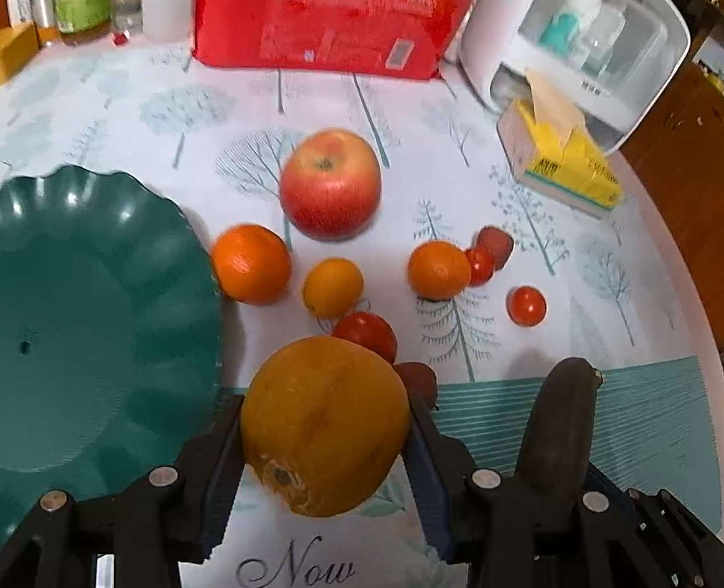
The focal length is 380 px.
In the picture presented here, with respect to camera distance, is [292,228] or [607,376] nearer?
[292,228]

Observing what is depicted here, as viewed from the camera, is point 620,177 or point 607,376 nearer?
point 607,376

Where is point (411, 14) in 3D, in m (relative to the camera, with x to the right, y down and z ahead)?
(0.059, -0.286, 0.313)

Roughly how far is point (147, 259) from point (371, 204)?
0.135 metres

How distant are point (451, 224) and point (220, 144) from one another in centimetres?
19.2

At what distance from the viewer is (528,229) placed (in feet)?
1.070

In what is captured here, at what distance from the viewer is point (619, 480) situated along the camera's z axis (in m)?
0.227

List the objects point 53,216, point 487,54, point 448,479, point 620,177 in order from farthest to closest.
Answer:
point 620,177 > point 487,54 > point 53,216 > point 448,479

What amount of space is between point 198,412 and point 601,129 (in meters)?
0.578

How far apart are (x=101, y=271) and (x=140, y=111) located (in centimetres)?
17.7

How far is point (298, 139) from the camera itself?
0.975ft

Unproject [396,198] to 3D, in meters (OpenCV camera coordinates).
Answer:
(0.028, -0.074, 0.291)

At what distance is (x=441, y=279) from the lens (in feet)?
0.750

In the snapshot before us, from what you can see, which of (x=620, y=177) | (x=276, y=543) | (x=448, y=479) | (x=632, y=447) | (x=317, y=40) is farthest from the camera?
(x=620, y=177)

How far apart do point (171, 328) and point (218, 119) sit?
0.659 feet

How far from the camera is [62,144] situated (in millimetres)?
230

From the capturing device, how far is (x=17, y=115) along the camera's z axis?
9.14 inches

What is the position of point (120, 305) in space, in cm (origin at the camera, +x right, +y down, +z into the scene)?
(-13.3, 0.5, 18.2)

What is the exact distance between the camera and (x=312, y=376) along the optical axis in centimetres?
9.7

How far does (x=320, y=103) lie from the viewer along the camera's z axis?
333 millimetres

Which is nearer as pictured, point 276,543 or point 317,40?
point 276,543

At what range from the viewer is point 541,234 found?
1.083 feet

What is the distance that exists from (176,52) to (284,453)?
1.442 ft
